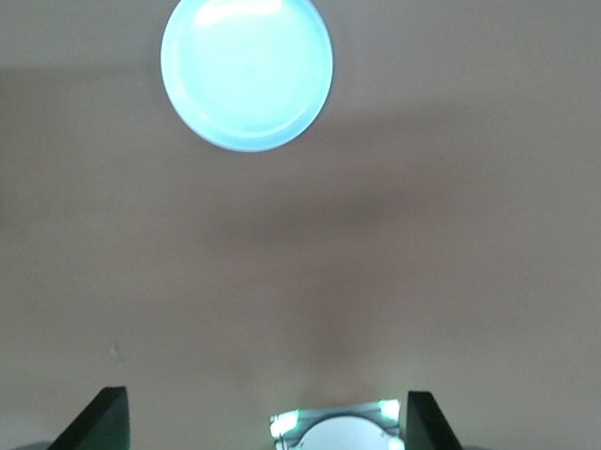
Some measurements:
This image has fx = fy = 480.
How should I move — left/right, up/down — so the gripper aims at the light blue plate seen at (x=247, y=55) (centimeters)? No need to be exact. Answer in a sentence.
Answer:
The planar move that aligns the end effector with the light blue plate seen at (x=247, y=55) is 5 cm left and 21 cm up.
remaining fingertip advance to the light blue plate seen at (x=247, y=55) (centimeters)? No need to be exact. Answer in a sentence.
Answer:
The gripper's remaining advance to be level with the light blue plate seen at (x=247, y=55) is 39 cm.
